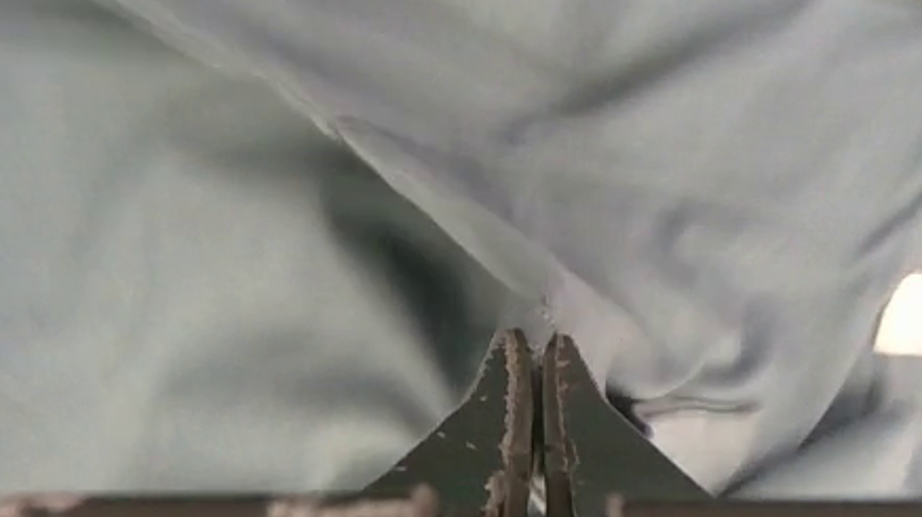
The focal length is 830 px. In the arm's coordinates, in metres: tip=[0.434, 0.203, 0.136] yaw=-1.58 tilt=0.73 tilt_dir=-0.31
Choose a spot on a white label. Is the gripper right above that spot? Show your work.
White label: pixel (920, 313)
Spot straight below the gripper: (441, 239)
Gap right in the image ≈ 0.190 m
Gap up in the image ≈ -0.041 m
Image right, in the arm's axes = (cos(yaw), sin(yaw)) = (cos(-1.58), sin(-1.58)) = (-0.009, -1.000)
Image up, in the arm's axes = (-sin(yaw), cos(yaw)) = (1.000, -0.009)
Move = gap right · image right + gap up · image up = 0.190 · (-0.009, -1.000) + (-0.041) · (1.000, -0.009) = (-0.043, -0.190) m
Goal = tip + move = (0.434, 0.203) + (-0.043, -0.190) = (0.391, 0.013) m
Length of the move = √((-0.043)² + (-0.190)²) = 0.195 m
Lined up (within 0.02 m)? 0.195 ≥ 0.02, so no
